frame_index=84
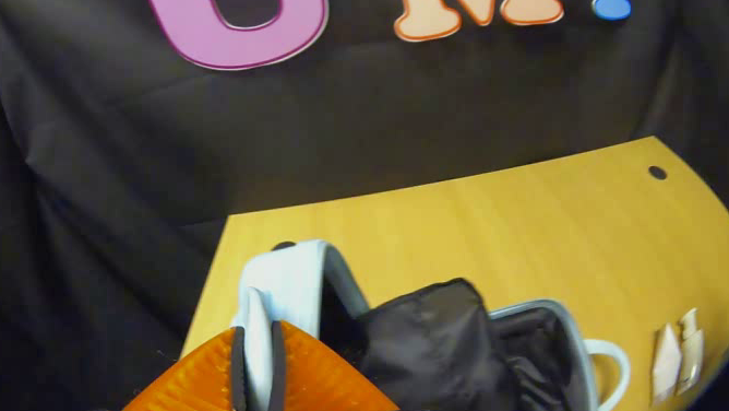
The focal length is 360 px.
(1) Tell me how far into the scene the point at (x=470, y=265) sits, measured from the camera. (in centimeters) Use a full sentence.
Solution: The depth of the point at (x=470, y=265) is 38.1 cm.
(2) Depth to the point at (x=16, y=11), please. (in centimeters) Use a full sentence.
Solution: The camera is separated from the point at (x=16, y=11) by 23.3 cm.
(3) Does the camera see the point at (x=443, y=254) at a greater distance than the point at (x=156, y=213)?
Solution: nope
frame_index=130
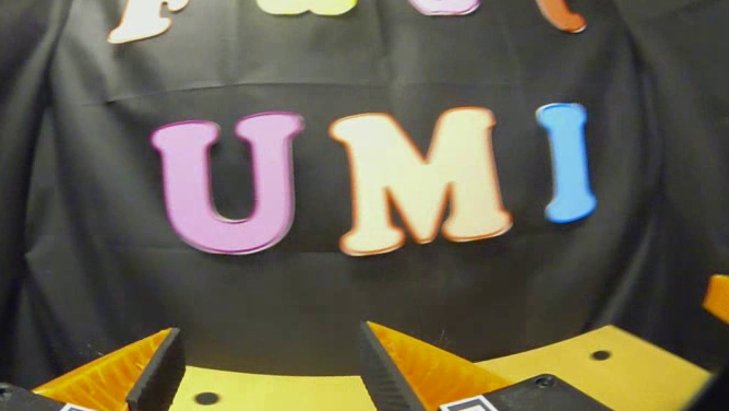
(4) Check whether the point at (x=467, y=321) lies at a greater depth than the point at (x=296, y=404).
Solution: yep
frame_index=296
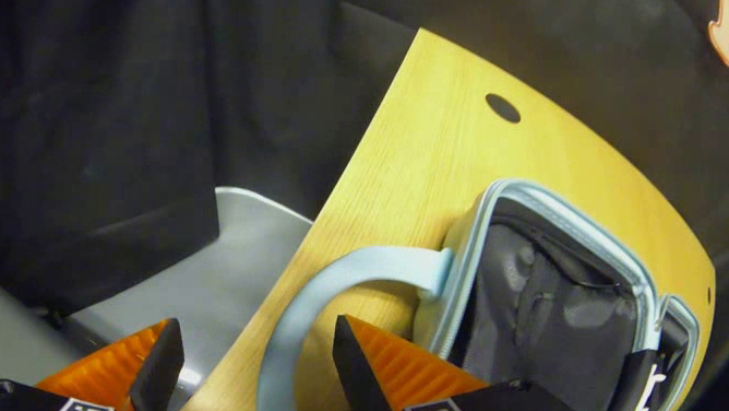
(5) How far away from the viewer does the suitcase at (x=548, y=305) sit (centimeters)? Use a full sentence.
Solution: Measured from the camera, the suitcase at (x=548, y=305) is 21.5 cm away.
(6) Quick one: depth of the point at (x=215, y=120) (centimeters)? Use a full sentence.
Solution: The distance between the lens and the point at (x=215, y=120) is 71.4 cm.
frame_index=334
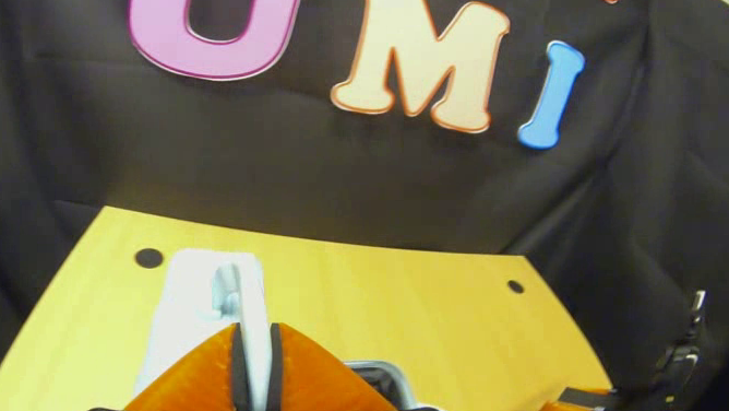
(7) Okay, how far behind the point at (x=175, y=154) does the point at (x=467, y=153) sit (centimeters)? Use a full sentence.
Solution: The range offset of the point at (x=467, y=153) beyond the point at (x=175, y=154) is 15.6 cm.
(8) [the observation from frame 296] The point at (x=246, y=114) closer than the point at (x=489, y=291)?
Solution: nope
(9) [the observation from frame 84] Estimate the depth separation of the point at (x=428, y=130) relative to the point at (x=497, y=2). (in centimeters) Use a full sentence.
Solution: The additional distance from the camera to the point at (x=428, y=130), beyond the point at (x=497, y=2), is 12.8 cm.
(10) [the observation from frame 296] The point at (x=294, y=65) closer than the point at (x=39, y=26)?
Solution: nope
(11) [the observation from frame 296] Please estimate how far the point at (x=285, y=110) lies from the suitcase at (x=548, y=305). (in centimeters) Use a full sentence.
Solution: The distance from the point at (x=285, y=110) to the suitcase at (x=548, y=305) is 64.7 cm.
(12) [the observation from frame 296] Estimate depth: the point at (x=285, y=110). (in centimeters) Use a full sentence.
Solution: The camera sees the point at (x=285, y=110) at a depth of 70.1 cm.
